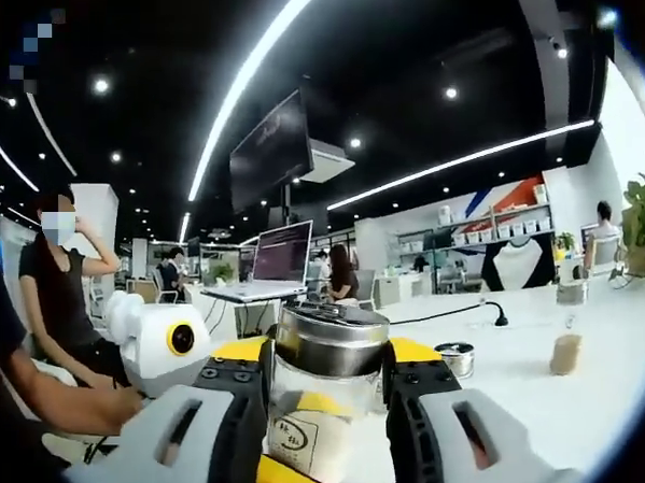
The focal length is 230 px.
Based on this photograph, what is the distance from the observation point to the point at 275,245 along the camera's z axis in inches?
36.19

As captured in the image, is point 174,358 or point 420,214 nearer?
point 174,358

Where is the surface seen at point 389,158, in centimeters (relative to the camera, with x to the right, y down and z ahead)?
(123.6, -154.3, 390.9)

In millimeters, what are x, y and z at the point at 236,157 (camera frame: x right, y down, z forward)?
(-439, -425, 1042)

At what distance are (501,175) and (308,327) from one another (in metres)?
5.661

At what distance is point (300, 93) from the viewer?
688 mm

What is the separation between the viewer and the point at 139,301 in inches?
5.36

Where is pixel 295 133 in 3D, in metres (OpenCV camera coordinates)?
(-0.093, -0.367, 0.712)

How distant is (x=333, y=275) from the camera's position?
237.7 cm

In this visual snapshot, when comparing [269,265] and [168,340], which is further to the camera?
[269,265]

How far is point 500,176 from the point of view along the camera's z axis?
3818 millimetres

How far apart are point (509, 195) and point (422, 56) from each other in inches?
146.55

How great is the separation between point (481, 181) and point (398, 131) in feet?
9.001

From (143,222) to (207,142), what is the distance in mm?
4866

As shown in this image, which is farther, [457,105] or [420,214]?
[420,214]

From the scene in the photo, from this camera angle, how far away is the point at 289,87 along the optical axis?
7.428ft

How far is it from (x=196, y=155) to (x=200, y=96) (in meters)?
1.409

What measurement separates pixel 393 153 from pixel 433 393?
4206 millimetres

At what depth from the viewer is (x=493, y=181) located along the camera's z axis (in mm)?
3970

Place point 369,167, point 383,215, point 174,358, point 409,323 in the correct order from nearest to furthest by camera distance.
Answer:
point 174,358, point 409,323, point 369,167, point 383,215

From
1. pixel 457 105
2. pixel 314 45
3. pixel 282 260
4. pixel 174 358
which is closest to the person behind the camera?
pixel 174 358

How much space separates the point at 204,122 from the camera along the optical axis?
2.541 m

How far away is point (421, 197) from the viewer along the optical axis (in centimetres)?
523.1
